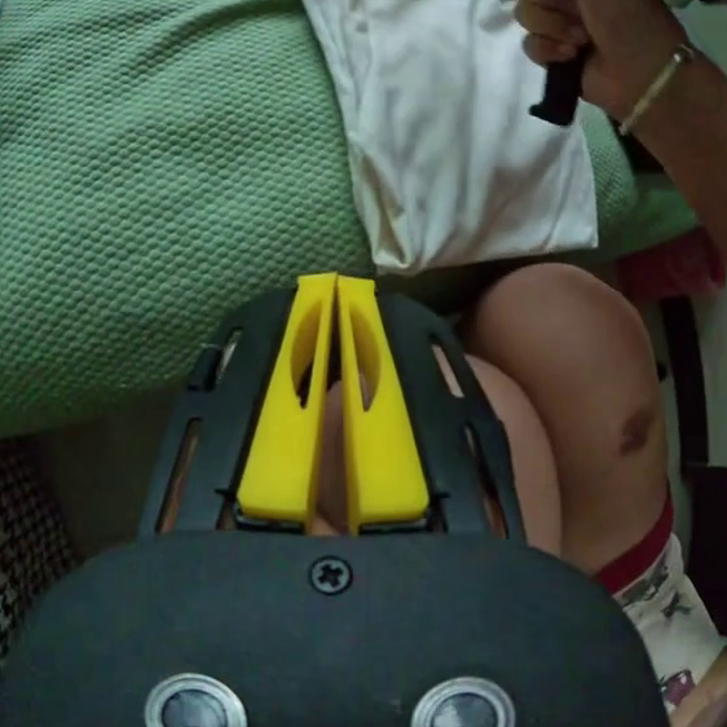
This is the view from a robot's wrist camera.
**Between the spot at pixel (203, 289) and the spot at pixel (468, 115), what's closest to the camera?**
the spot at pixel (203, 289)

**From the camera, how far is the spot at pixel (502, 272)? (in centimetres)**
about 28.5 centimetres

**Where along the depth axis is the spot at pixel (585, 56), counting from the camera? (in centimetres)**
about 13.4 centimetres

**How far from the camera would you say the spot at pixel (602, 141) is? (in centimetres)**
about 29.3 centimetres

